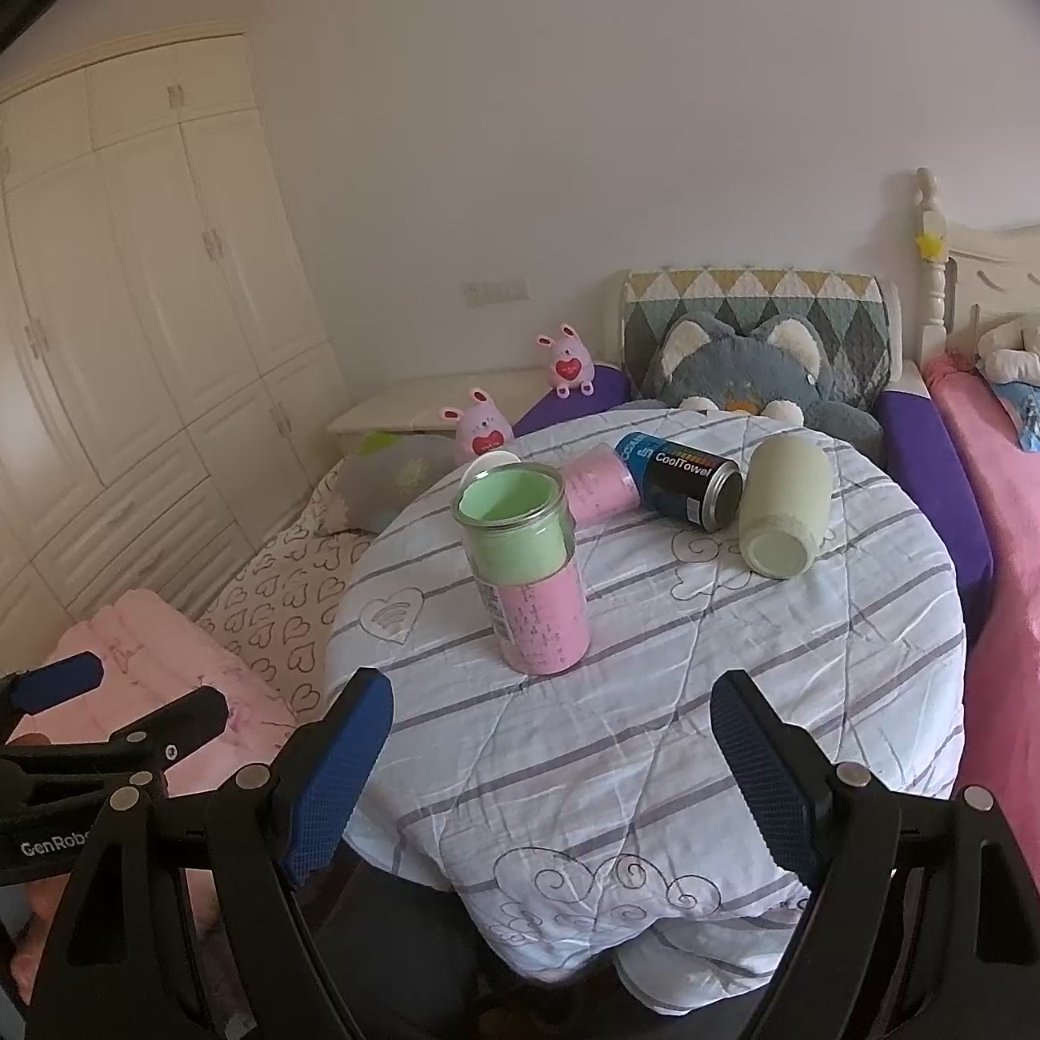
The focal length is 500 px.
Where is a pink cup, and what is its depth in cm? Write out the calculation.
Location: (600, 489)
Edges: (583, 455), (611, 518)
Apparent span = √((611 - 583)² + (518 - 455)²) = 69 px
Real span ≈ 6.2 cm
Distance = focal length · real span / apparent span = 500 · 6.2 / 69 = 44.9 cm
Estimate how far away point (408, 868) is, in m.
0.390
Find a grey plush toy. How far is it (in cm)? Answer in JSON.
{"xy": [778, 374], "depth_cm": 90.2}
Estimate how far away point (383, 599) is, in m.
0.435
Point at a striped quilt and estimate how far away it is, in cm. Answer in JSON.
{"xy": [578, 806], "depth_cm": 25.4}
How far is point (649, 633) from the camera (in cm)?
34.6
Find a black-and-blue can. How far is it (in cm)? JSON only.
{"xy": [694, 486], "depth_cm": 39.2}
